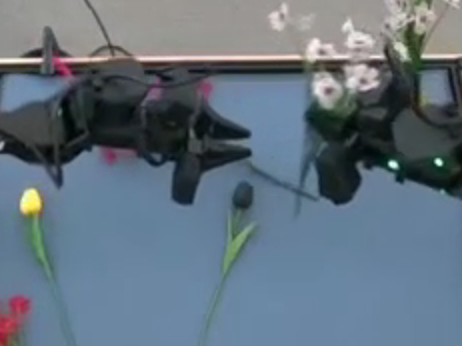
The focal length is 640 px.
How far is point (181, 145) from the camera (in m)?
0.80
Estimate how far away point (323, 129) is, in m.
0.78
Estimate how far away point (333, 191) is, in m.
0.71
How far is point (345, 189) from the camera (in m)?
0.72
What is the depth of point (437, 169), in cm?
63.4
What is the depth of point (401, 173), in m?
0.72
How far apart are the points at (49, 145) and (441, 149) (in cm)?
43.4
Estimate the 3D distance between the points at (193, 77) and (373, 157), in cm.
26.7
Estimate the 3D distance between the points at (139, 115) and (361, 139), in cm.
27.0
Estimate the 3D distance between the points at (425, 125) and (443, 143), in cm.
2.6
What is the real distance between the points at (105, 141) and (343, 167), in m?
0.29
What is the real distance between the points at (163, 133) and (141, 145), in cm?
3.5
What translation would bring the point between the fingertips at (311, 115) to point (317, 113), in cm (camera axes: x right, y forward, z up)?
0.6, -0.8, 0.2
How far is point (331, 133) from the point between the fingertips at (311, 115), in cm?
4.2
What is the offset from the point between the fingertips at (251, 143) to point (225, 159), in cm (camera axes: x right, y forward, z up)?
-3.4, -2.4, -2.1
